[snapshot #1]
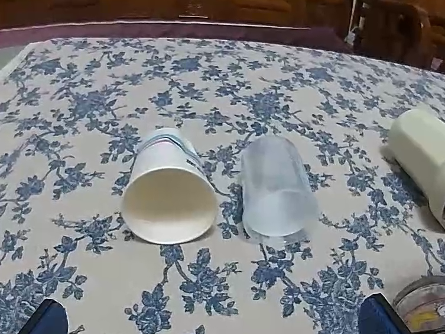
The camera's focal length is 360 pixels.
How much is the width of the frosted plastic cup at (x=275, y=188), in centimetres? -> 5.4 centimetres
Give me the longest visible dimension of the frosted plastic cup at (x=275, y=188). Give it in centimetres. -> 8.8 centimetres
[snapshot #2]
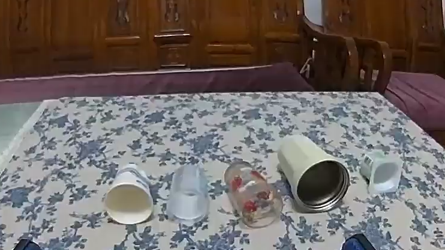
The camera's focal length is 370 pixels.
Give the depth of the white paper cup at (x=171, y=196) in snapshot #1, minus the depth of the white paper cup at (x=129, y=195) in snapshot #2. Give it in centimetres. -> -25.9 centimetres
